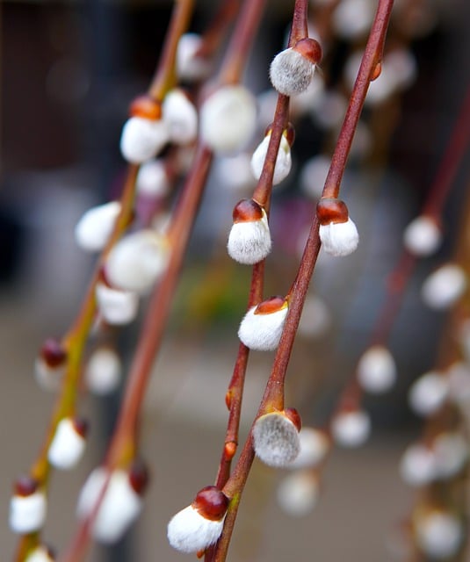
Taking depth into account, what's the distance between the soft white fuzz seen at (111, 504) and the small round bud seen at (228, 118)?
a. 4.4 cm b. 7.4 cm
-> b. 7.4 cm
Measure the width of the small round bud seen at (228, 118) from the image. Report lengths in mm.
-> 10 mm.
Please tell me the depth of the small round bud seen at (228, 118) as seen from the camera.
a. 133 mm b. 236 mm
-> b. 236 mm
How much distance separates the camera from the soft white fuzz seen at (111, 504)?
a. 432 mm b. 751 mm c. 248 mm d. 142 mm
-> c. 248 mm
